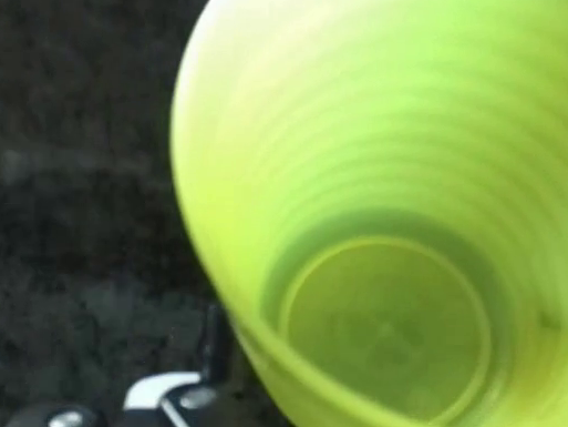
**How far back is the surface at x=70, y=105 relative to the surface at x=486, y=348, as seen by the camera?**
2.4 inches

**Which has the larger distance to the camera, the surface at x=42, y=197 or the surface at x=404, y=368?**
The surface at x=42, y=197

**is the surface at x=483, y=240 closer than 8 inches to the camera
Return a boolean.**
True

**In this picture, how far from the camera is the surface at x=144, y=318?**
8.7 inches

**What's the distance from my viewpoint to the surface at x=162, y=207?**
8.8 inches

